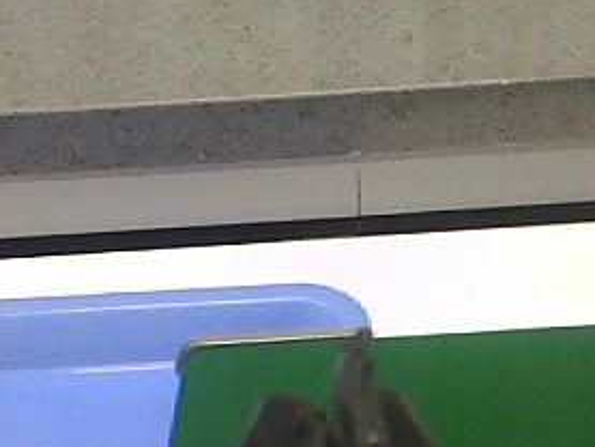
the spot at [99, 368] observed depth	530mm.
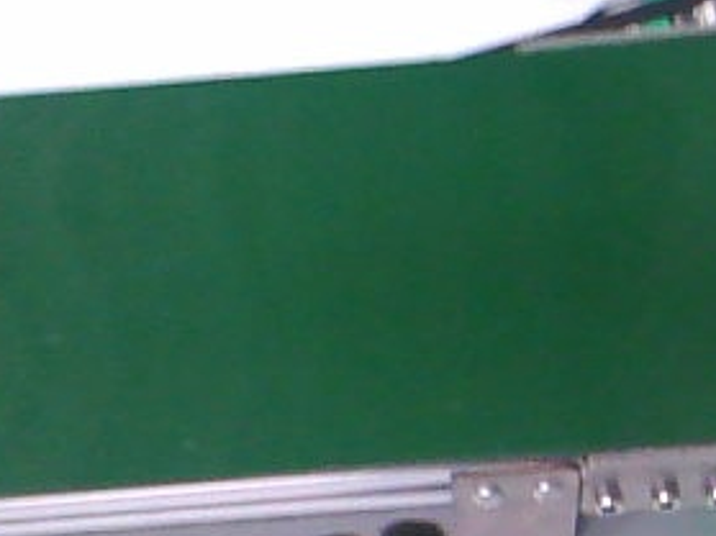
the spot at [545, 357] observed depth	341mm.
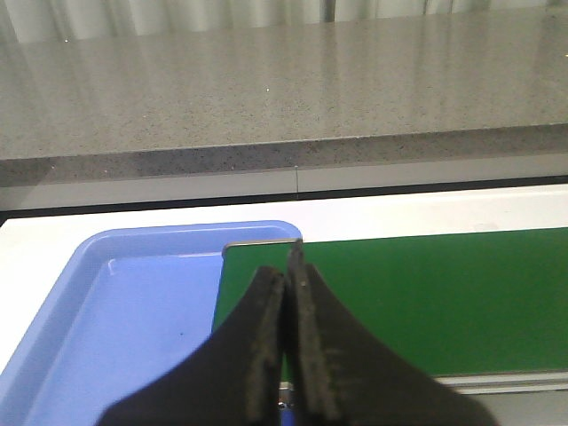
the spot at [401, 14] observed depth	1088mm.
